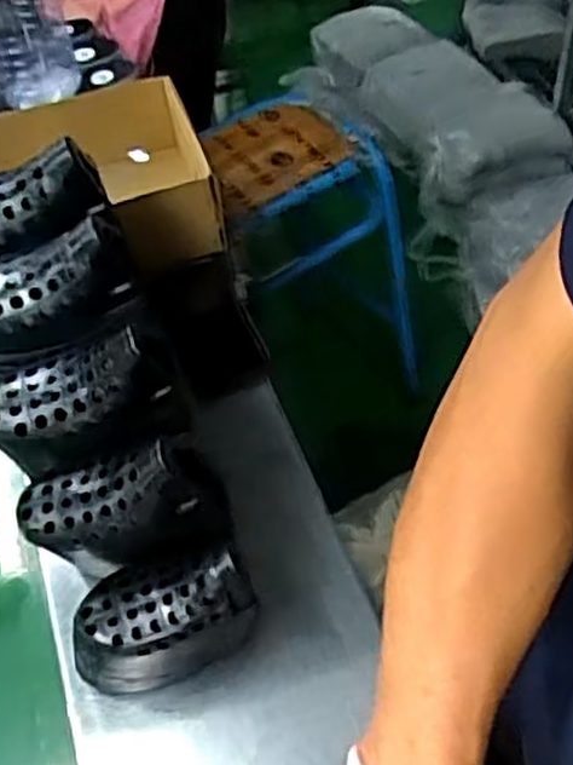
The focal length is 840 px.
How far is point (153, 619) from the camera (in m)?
0.568
